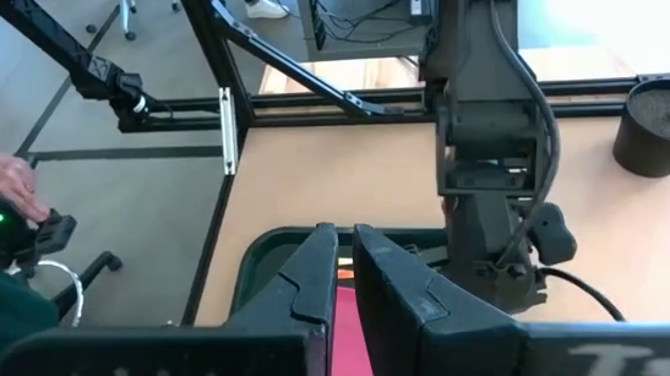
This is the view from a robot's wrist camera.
Could you check which is nearer to the camera, point (x=395, y=312) or point (x=162, y=151)?
Point (x=395, y=312).
Depth to point (x=289, y=92), please.
32.7 in.
Along the viewing direction, how far away is point (x=496, y=305)?
12.6 in.
